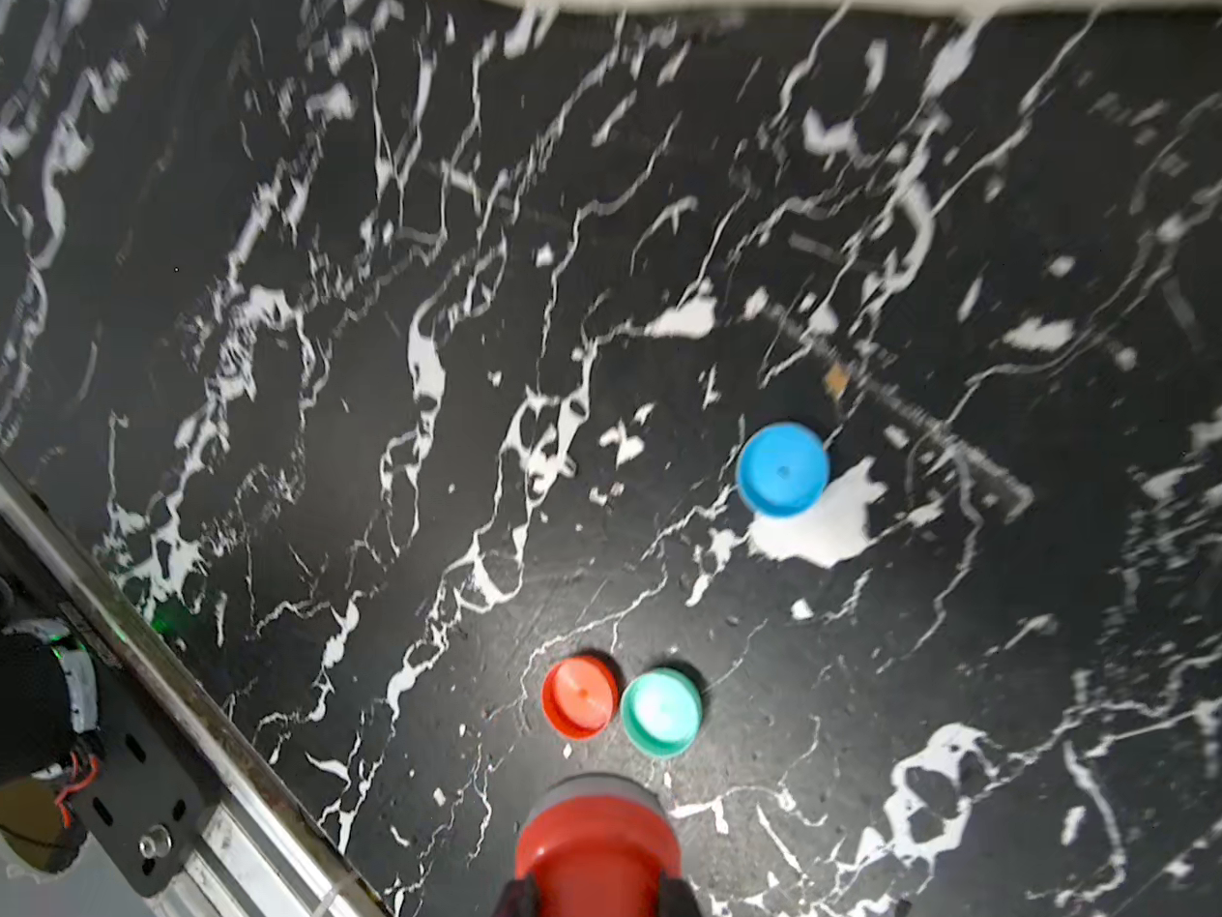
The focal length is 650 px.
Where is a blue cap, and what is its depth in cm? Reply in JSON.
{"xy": [783, 469], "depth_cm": 19.8}
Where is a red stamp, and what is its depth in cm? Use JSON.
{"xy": [592, 861], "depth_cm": 8.7}
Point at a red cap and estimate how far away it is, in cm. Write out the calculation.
Pixel: (580, 696)
Opposite edges: (581, 653), (581, 740)
Apparent size = 740 - 653 = 87 px
Real size ~ 2.9 cm
Depth = focal length * real size / apparent size = 650 * 2.9 / 87 = 21.7 cm
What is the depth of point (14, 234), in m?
0.316
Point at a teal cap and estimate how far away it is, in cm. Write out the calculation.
Pixel: (659, 713)
Opposite edges: (643, 673), (682, 752)
Apparent size = sqrt((682 - 643)**2 + (752 - 673)**2) = 88 px
Real size ~ 2.7 cm
Depth = focal length * real size / apparent size = 650 * 2.7 / 88 = 19.9 cm
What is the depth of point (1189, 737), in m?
0.171
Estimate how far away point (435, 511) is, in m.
0.245
